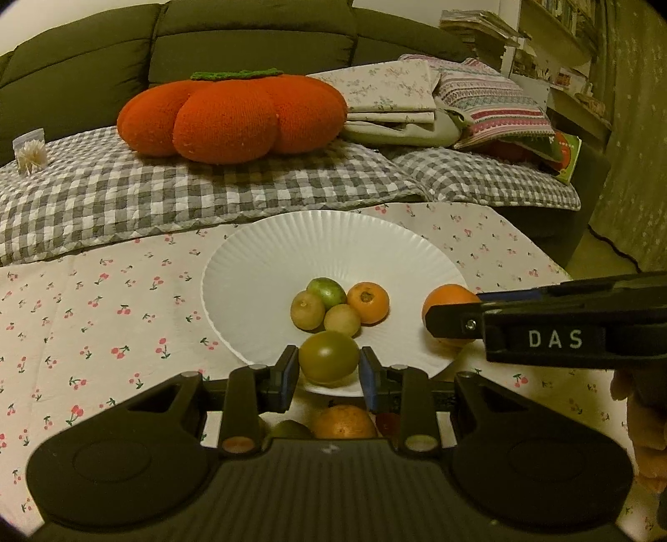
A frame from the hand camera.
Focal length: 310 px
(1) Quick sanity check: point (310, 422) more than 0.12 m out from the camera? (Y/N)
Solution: Y.
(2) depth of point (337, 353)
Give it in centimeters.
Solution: About 14.7 cm.
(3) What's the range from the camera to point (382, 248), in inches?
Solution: About 11.8 in.
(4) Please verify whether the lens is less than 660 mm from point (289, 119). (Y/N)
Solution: Y.
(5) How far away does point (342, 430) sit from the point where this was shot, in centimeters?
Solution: About 15.5 cm.
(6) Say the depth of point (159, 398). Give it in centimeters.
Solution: About 7.8 cm.
